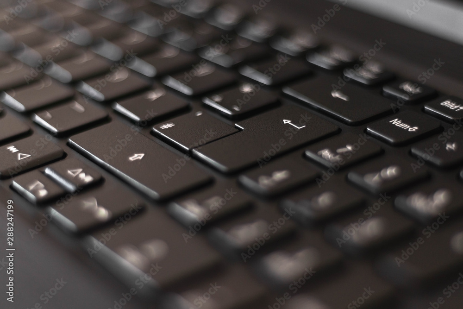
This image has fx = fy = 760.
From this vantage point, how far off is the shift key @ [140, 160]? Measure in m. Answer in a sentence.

By my estimate, the shift key @ [140, 160] is 0.171 m from the camera.

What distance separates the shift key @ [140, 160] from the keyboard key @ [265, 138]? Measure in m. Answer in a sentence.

The estimated distance from the keyboard key @ [265, 138] to the shift key @ [140, 160] is 0.030 m.

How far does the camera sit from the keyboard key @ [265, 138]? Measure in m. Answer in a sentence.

The camera sees the keyboard key @ [265, 138] at a depth of 0.178 m.

